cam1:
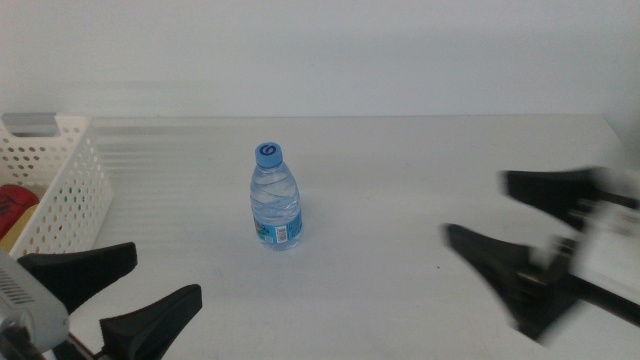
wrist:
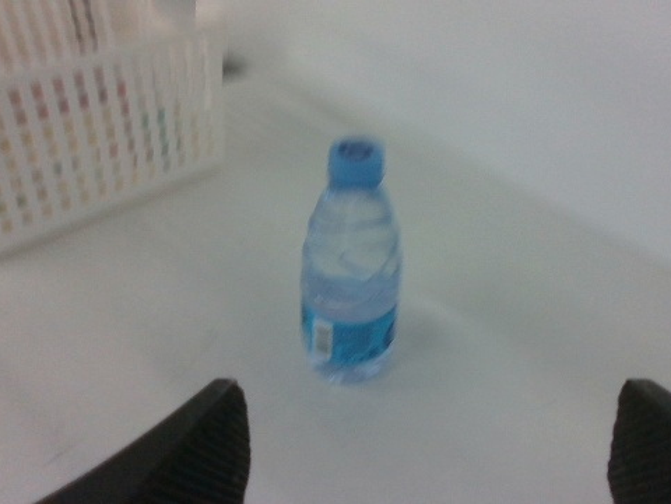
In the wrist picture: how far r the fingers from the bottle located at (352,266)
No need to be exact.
10 inches.
